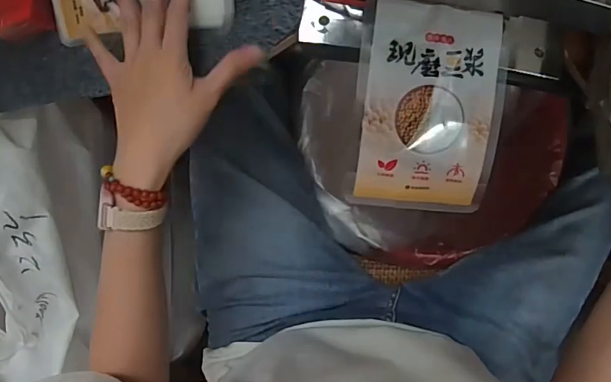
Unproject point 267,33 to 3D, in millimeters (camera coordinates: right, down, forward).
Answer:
(-32, -129, 371)

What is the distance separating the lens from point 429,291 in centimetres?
51.4

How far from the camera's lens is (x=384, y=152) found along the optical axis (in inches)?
13.20

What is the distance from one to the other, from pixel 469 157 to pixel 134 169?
247 millimetres

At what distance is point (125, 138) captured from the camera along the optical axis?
33.6 cm

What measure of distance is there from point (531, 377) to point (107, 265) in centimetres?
45.8

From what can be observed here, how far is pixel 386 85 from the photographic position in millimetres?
325

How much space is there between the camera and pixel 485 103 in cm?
31.7

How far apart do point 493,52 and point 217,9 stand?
0.719 ft

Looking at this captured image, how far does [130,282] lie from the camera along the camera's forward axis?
0.33 m

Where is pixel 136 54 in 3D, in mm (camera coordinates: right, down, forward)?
(-132, -105, 339)

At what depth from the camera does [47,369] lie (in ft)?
1.50

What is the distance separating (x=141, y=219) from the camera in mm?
328

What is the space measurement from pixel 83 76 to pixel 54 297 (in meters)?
0.24

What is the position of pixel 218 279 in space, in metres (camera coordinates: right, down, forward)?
(-0.097, 0.096, 0.507)

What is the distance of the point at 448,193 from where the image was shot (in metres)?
0.35
